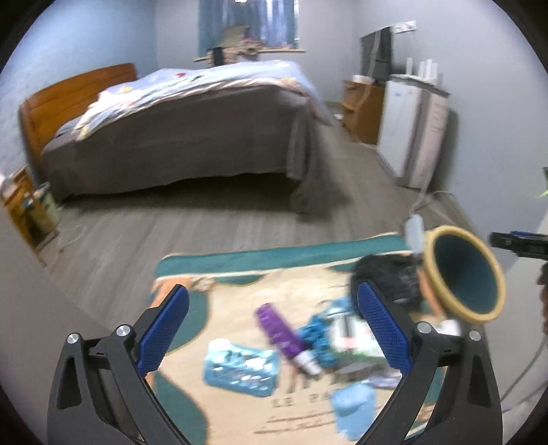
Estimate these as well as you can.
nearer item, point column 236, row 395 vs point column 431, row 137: point column 236, row 395
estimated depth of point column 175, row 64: 2313mm
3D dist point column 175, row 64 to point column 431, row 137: 3488mm
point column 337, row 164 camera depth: 1174mm
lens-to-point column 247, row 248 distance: 712mm
